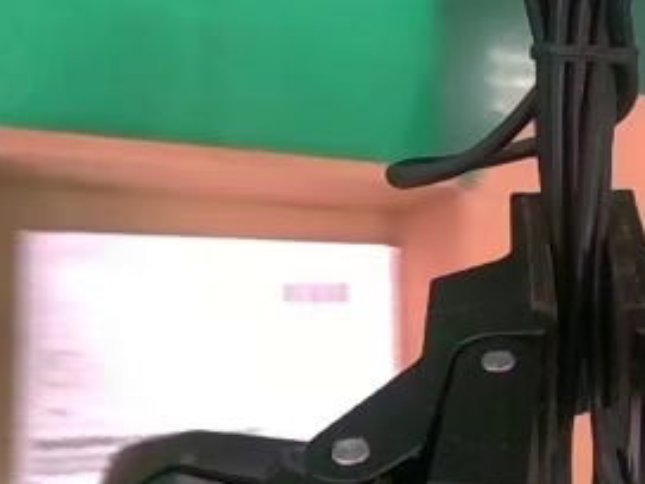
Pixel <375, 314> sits 0.427 meters from the camera.
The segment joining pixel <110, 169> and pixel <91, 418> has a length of 0.087 meters.
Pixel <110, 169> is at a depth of 0.357 meters.
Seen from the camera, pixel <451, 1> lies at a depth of 0.468 meters.
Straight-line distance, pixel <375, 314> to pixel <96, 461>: 0.120 meters.
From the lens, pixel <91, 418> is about 0.376 meters away.
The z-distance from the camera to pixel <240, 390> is 0.400 meters.
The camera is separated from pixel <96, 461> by 0.375 meters.
